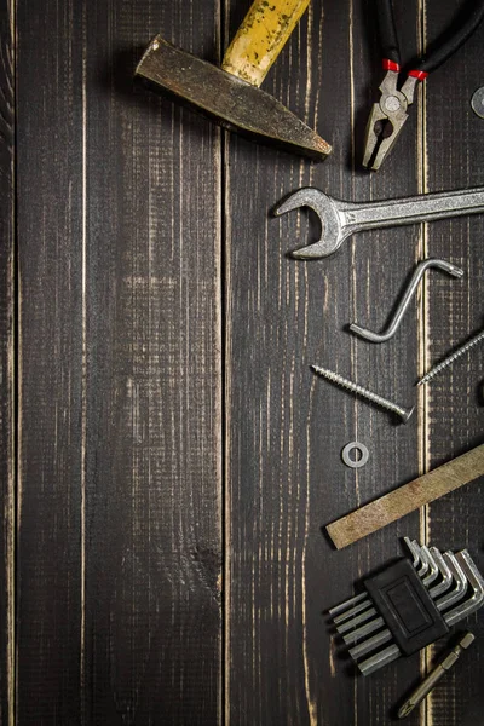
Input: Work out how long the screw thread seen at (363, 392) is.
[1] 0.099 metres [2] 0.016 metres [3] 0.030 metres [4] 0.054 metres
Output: 4
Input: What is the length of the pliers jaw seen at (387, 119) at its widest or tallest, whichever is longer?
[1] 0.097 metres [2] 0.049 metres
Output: 2
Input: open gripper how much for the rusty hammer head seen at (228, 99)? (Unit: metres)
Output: 0.023 metres.
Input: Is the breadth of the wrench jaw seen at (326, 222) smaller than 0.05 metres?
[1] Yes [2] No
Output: 1
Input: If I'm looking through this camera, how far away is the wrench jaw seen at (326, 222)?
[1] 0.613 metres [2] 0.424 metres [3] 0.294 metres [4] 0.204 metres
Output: 1
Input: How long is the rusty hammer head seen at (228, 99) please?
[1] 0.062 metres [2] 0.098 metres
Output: 2
